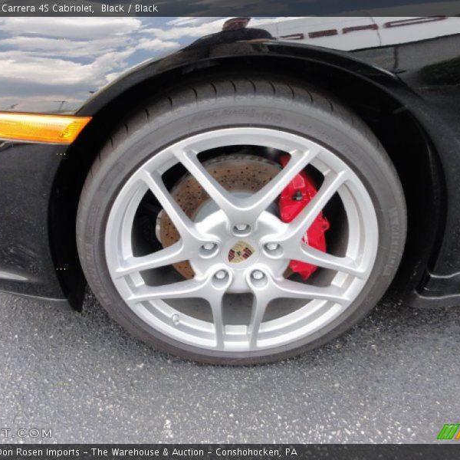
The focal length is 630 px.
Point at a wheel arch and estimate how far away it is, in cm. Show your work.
Location: (270, 61)
Edge pixels: (67, 150), (429, 138)
Apparent span = sqrt((429 - 67)**2 + (150 - 138)**2) = 362 px
Real span ~ 66.9 cm
Depth = focal length * real span / apparent span = 630 * 66.9 / 362 = 116.4 cm
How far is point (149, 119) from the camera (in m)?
1.093
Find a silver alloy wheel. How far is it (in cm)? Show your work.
Location: (250, 233)
Edge pixels: (107, 258), (376, 233)
Apparent span = sqrt((376 - 107)**2 + (258 - 233)**2) = 270 px
Real span ~ 53.0 cm
Depth = focal length * real span / apparent span = 630 * 53.0 / 270 = 123.7 cm
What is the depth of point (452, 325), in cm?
142.1
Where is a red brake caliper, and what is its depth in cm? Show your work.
Location: (294, 208)
Edge pixels: (286, 155), (312, 273)
Apparent span = sqrt((312 - 286)**2 + (273 - 155)**2) = 121 px
Real span ~ 24.7 cm
Depth = focal length * real span / apparent span = 630 * 24.7 / 121 = 128.6 cm
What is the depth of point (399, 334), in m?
1.402
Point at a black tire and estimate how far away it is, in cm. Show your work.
Location: (228, 114)
Edge pixels: (81, 199), (396, 174)
Apparent span = sqrt((396 - 81)**2 + (199 - 174)**2) = 316 px
Real span ~ 56.4 cm
Depth = focal length * real span / apparent span = 630 * 56.4 / 316 = 112.4 cm
